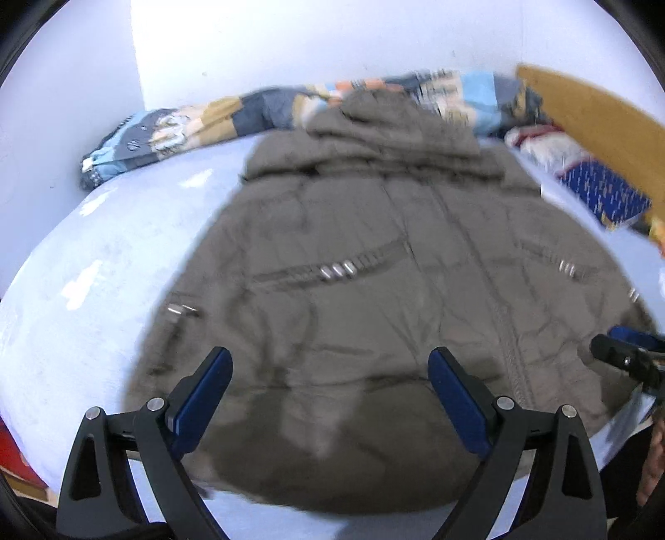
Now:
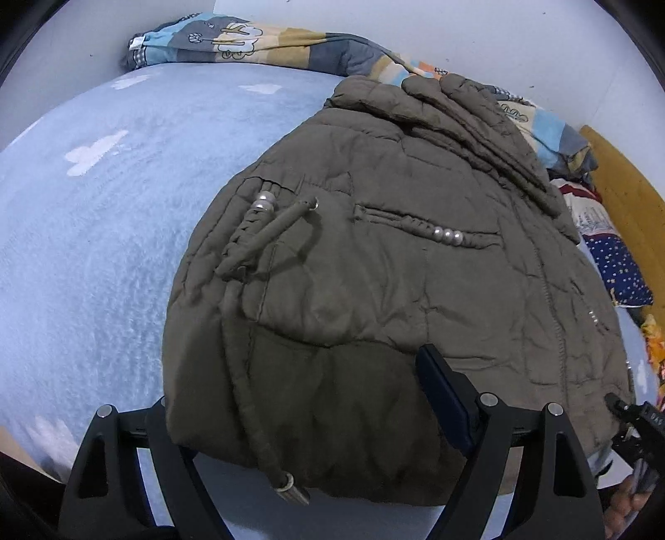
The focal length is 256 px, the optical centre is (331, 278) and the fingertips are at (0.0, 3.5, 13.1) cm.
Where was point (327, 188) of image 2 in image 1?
[222, 278]
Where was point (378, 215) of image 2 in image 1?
[267, 280]
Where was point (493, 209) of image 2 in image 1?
[400, 214]
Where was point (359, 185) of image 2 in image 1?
[252, 259]
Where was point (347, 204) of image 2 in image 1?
[239, 284]
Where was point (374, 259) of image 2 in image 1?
[254, 327]
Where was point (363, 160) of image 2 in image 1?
[256, 232]
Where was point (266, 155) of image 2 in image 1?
[179, 266]
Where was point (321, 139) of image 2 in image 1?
[217, 232]
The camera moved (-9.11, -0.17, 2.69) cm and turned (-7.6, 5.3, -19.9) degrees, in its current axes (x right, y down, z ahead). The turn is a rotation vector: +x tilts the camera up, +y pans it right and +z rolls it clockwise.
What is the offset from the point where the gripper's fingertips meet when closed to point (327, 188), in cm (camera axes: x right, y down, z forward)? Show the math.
Match in image 1: (222, 278)
Lens distortion: small
Corrected for the turn = (222, 278) rotated by (7.6, -5.3, 19.9) degrees = (204, 200)
Parallax in x = 204 - 327 = -123 px
Pixels from centre = 204 - 331 = -127 px
Depth = (focal length * move right - pixels from centre * move ahead) / parallax = (256 * (-9.11) - (-127) * 2.69) / (-123) = (-2332.16 - (-341.63)) / (-123) = -1990.53 / (-123) = 16.2 cm
Right of the camera ≈ -0.3 cm
Down from the camera ≈ -5.9 cm
Offset = (right, down, depth) - fingertips = (-0.3, -5.9, 16.2) - (0.0, 3.5, 13.1) = (-0.3, -9.4, 3.1) cm
Is that point where the fingertips would close? no
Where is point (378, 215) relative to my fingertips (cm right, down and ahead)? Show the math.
Match in image 1: (267, 280)
Lens distortion: small
Corrected for the turn = (267, 280) rotated by (7.6, -5.3, 19.9) degrees = (250, 219)
Parallax in x = 250 - 378 = -128 px
Pixels from centre = 250 - 331 = -81 px
Depth = (focal length * move right - pixels from centre * move ahead) / parallax = (256 * (-9.11) - (-81) * 2.69) / (-128) = (-2332.16 - (-217.89)) / (-128) = -2114.27 / (-128) = 16.5 cm
Right of the camera ≈ 3.1 cm
Down from the camera ≈ -4.2 cm
Offset = (right, down, depth) - fingertips = (3.1, -4.2, 16.5) - (0.0, 3.5, 13.1) = (3.1, -7.7, 3.4) cm
Is that point where the fingertips would close? no
